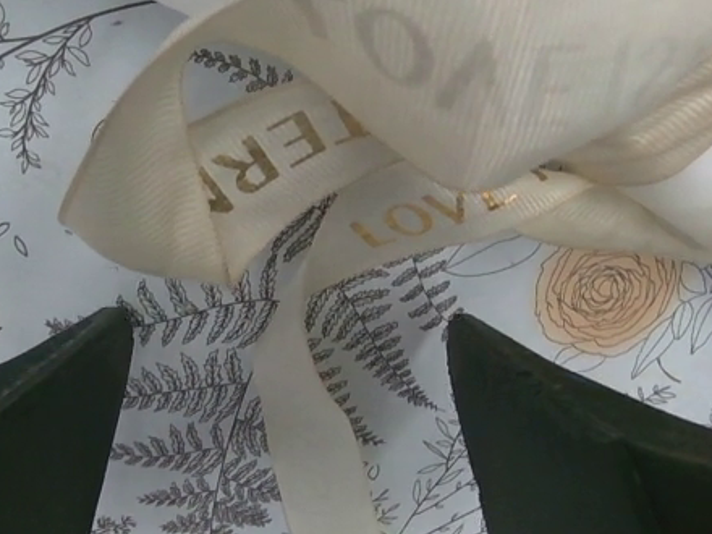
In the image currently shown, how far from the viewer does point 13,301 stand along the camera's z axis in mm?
141

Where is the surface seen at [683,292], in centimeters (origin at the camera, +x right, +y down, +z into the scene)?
(8.5, 0.6, 17.5)

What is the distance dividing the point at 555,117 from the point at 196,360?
112 millimetres

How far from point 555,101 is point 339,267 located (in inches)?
3.43

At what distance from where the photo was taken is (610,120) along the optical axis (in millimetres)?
76

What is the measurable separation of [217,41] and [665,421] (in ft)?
0.250

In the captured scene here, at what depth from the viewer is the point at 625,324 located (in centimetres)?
17.5

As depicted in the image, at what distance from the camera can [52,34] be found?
12.1cm

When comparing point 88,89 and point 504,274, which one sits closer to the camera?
point 88,89

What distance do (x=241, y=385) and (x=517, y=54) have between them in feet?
0.389

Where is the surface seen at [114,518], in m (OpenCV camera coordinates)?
(-0.067, 0.070, 0.171)

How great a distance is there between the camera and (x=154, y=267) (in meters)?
0.089

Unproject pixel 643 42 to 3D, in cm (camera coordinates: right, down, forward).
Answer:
(3.1, -2.5, 7.2)

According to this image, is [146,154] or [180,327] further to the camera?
[180,327]

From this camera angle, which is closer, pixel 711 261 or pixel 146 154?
pixel 146 154

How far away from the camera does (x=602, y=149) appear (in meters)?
0.110

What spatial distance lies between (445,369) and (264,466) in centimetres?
5.6

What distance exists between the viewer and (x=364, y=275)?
156mm

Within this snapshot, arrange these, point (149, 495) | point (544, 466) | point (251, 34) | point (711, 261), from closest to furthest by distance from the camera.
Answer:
1. point (251, 34)
2. point (544, 466)
3. point (711, 261)
4. point (149, 495)

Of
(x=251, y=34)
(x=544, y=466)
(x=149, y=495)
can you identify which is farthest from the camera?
(x=149, y=495)

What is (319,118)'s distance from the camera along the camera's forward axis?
94mm

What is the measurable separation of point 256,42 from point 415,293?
94 millimetres

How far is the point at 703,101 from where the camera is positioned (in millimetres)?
101
